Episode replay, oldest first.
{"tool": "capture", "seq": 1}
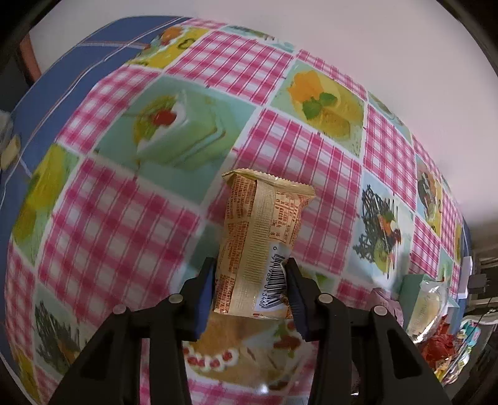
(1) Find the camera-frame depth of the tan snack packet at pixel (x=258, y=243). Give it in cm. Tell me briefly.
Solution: Estimated at 10.0 cm.
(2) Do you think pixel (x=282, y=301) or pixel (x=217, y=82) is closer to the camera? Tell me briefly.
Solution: Pixel (x=282, y=301), it seems.
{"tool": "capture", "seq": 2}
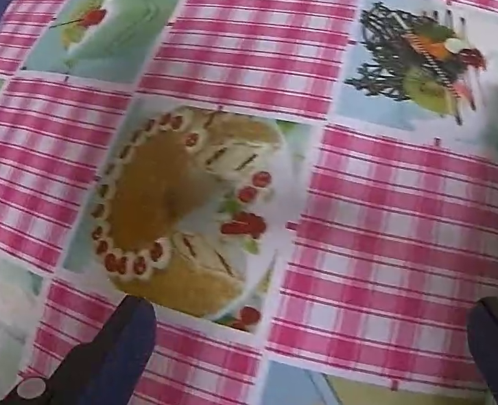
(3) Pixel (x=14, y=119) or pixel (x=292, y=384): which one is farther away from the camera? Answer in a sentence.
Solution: Pixel (x=14, y=119) is farther.
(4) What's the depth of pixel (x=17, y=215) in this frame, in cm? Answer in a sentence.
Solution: The camera is 23.9 cm from pixel (x=17, y=215).
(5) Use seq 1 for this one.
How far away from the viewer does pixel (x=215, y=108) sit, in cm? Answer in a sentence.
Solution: I'd estimate 15.7 cm.
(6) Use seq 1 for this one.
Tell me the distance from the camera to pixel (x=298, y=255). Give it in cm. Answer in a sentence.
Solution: I'd say 14.4 cm.
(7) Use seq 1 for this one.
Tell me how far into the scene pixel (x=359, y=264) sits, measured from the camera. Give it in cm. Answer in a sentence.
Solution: I'd say 15.5 cm.
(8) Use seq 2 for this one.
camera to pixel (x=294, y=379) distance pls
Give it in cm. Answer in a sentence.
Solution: It's about 18.2 cm away.
